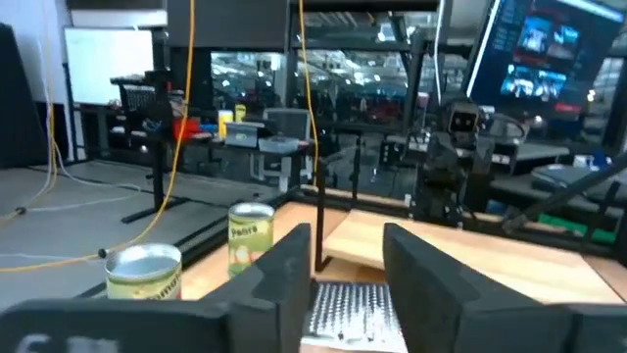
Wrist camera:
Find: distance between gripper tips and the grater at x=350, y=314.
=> 23.5 cm
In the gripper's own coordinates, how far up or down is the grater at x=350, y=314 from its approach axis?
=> 17.7 cm down
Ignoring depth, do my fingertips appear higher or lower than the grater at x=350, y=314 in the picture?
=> higher
